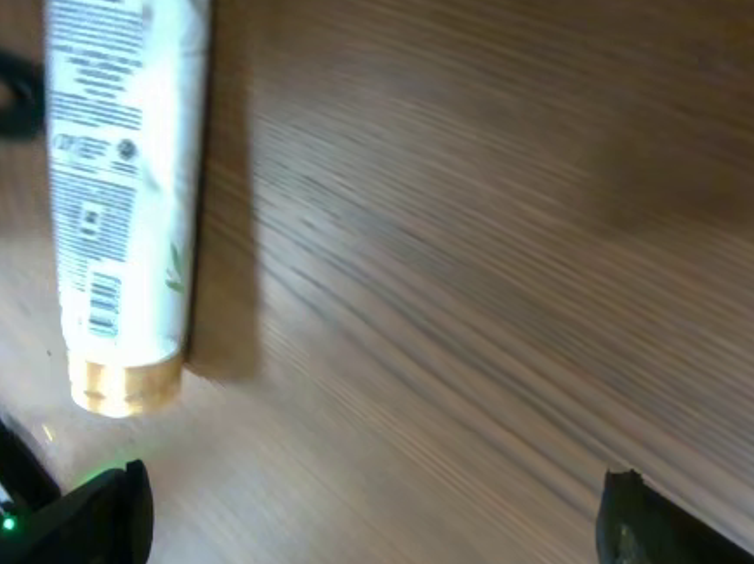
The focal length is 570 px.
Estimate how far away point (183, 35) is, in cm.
19.1
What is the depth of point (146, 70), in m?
0.195
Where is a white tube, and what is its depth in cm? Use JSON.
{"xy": [127, 32], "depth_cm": 19.1}
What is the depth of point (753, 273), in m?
0.115
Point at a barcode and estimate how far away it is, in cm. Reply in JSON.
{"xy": [108, 292], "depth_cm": 23.0}
